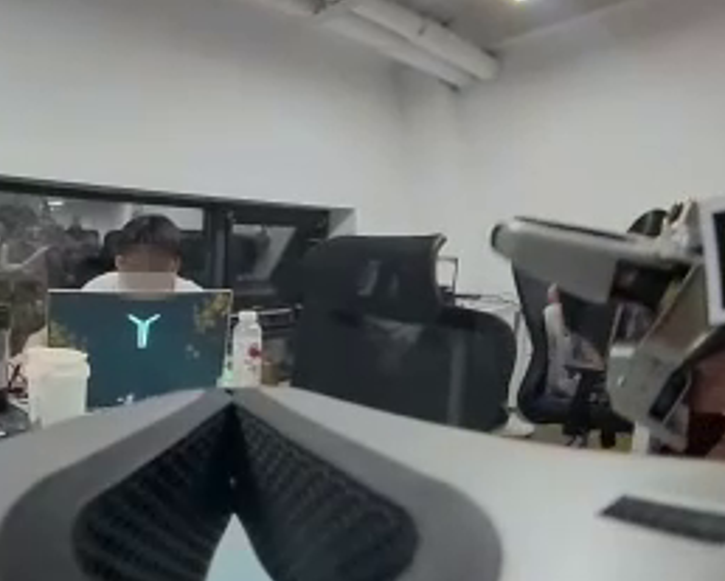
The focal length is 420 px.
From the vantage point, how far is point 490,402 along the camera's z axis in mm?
694

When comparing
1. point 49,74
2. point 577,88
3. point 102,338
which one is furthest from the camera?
point 577,88

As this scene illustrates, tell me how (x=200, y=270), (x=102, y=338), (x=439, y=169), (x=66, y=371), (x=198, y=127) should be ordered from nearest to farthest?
(x=66, y=371) < (x=102, y=338) < (x=198, y=127) < (x=200, y=270) < (x=439, y=169)

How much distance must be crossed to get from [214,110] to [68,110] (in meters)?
0.82

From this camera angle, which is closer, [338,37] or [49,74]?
[49,74]

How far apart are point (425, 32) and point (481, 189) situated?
124.0 cm

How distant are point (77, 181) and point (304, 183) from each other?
4.675ft

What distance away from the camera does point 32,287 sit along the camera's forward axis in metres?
1.65

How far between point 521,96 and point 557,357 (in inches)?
79.36

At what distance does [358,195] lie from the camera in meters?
3.02

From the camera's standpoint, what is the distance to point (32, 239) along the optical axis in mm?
1601

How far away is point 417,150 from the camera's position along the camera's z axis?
335.9cm

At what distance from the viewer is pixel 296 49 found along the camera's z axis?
2.45m

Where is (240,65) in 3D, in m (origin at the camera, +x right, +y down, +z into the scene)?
(-0.648, -1.297, 2.155)

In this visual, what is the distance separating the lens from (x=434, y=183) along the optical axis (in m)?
3.33

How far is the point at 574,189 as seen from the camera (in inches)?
111.17

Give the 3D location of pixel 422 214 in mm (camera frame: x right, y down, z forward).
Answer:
(479, -573, 3401)

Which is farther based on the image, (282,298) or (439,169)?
(439,169)

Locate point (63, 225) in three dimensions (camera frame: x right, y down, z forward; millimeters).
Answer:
(-1431, -261, 1699)

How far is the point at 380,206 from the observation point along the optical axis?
3206mm

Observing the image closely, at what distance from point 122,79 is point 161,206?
28.50 inches

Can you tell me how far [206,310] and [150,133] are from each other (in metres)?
1.54

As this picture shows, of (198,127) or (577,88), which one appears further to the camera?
(577,88)
